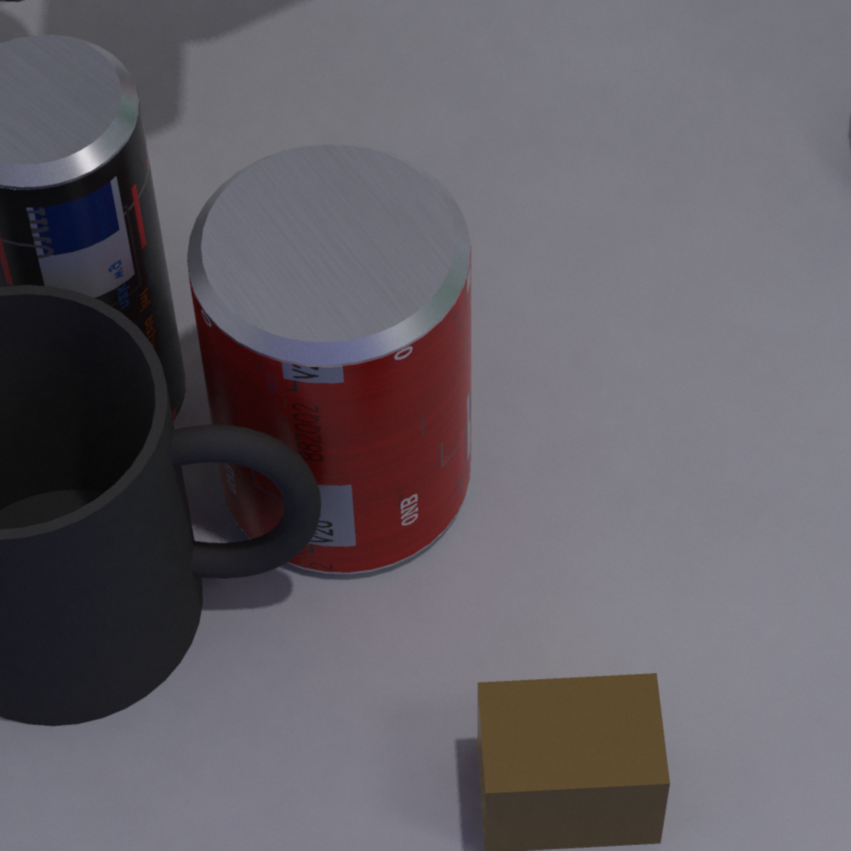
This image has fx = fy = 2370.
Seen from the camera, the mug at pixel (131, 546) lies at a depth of 60.6 cm.
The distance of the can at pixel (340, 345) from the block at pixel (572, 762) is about 12.3 cm.
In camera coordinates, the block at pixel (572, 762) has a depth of 61.0 cm.
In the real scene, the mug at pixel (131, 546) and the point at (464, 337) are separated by 10.4 cm, point to point.
